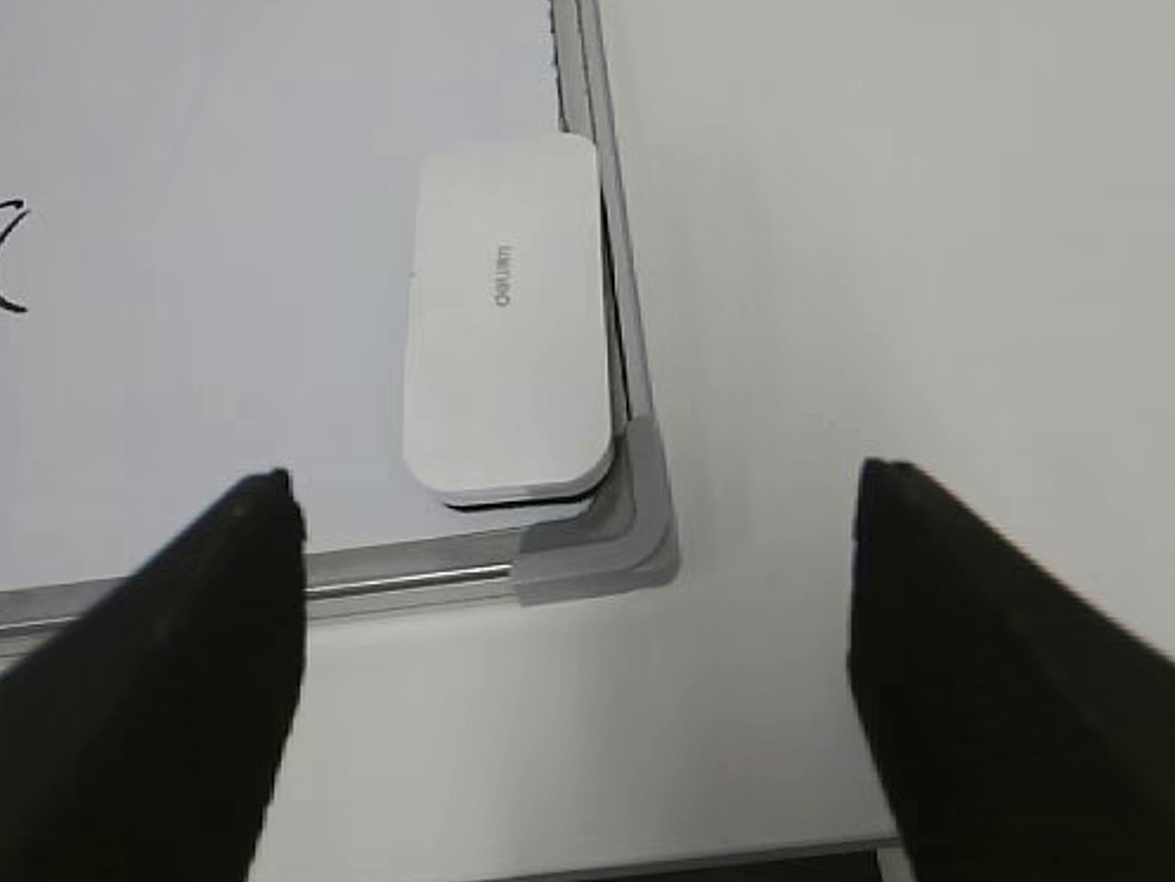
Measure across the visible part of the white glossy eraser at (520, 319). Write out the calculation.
Real size ≈ 6.4 cm
Edges: (410, 325), (604, 315)
Apparent size = √((604 - 410)² + (325 - 315)²) = 194 px
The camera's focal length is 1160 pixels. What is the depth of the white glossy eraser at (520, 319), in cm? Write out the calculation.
Distance = focal length × real size / apparent size = 1160 × 6.4 / 194 = 38.3 cm
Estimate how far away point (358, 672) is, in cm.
33.1
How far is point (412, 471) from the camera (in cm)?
33.8
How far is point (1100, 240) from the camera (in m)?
0.385
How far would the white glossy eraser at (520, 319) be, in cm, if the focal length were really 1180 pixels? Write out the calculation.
Distance = focal length × real size / apparent size = 1180 × 6.4 / 194 = 38.9 cm
